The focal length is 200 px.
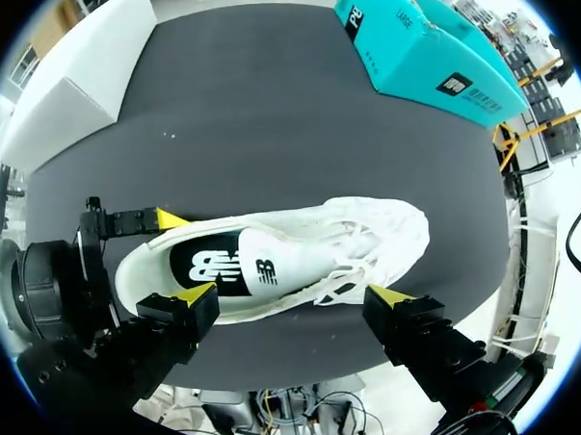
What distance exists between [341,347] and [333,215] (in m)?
0.177

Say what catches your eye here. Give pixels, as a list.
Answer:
- shoe (300, 252)

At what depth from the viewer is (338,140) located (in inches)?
9.31

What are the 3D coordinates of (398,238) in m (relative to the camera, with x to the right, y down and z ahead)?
(0.105, 0.020, 0.178)

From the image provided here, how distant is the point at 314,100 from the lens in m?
0.238

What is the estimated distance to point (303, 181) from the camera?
0.227 m

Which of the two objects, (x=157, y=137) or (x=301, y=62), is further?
(x=301, y=62)

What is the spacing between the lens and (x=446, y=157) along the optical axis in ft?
0.851

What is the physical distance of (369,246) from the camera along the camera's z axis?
17.5cm

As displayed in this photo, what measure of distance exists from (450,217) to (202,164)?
0.362m

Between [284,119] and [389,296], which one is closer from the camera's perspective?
[389,296]

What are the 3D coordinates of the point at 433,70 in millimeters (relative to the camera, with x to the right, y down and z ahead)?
(199, -206, 176)

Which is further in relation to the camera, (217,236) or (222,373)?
(222,373)

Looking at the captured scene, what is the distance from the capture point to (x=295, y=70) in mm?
239

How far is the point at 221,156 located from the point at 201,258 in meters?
0.118

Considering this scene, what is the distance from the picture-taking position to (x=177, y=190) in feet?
0.688

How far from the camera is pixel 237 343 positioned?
20.4 cm

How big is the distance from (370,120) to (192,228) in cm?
25.6
